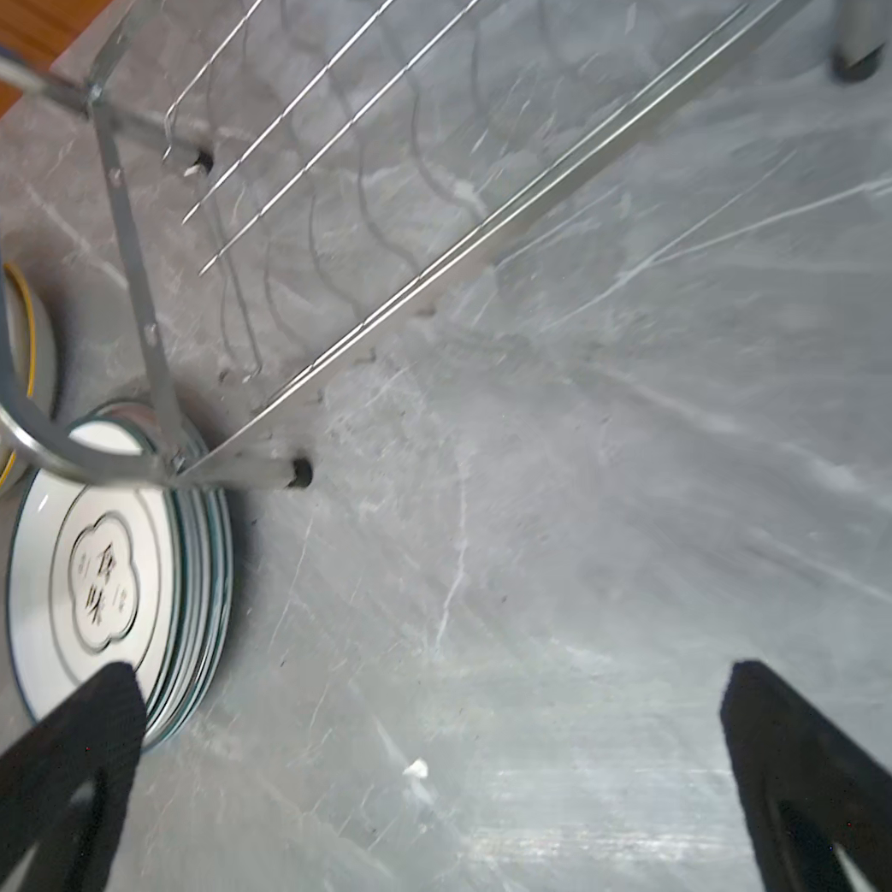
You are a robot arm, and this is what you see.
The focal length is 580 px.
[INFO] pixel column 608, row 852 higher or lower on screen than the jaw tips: Lower
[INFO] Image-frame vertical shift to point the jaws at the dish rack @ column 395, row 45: Up
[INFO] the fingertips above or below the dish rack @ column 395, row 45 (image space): Below
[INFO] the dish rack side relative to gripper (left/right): Left
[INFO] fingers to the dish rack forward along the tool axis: 32.0 cm
